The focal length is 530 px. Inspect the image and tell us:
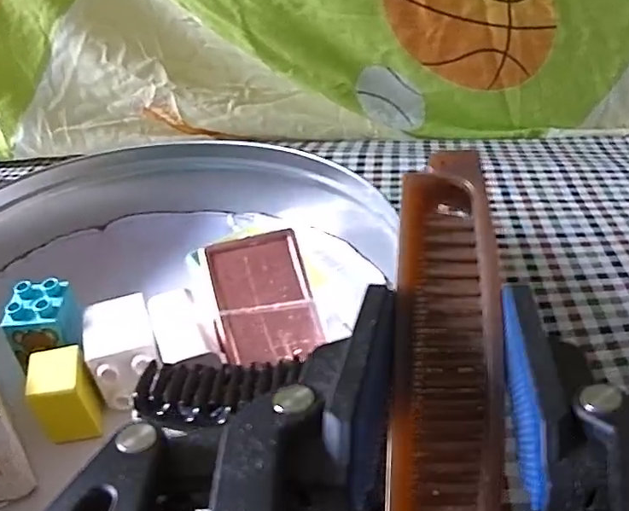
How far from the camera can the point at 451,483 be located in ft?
0.342

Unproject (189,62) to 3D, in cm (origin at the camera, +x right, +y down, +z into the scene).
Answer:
(-11.8, -16.4, 43.5)

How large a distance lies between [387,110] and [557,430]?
0.416m

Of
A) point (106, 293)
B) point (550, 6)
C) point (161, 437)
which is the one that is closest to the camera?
point (161, 437)

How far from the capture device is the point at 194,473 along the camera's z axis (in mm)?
80

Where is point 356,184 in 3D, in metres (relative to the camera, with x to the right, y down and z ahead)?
(0.021, -0.035, 0.257)

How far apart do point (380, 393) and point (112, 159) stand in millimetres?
279

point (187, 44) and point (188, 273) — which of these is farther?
point (187, 44)

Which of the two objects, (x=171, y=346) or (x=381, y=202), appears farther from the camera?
(x=381, y=202)

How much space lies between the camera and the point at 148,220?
33.5 cm

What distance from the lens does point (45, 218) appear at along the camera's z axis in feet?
1.011

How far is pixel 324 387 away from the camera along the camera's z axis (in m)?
0.090

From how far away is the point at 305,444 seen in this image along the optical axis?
0.080 meters

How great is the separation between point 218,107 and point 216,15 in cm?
8.6

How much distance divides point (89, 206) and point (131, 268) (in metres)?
0.056

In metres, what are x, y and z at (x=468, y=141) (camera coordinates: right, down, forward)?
(0.141, -0.105, 0.457)

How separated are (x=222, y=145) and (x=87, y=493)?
0.857 feet

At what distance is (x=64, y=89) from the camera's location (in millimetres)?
443

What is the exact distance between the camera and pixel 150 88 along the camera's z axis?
0.448 m

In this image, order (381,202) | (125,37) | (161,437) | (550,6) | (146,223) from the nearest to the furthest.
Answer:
1. (161,437)
2. (381,202)
3. (146,223)
4. (550,6)
5. (125,37)

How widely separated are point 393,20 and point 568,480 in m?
0.393

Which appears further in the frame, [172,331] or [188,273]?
[188,273]

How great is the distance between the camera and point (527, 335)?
94mm
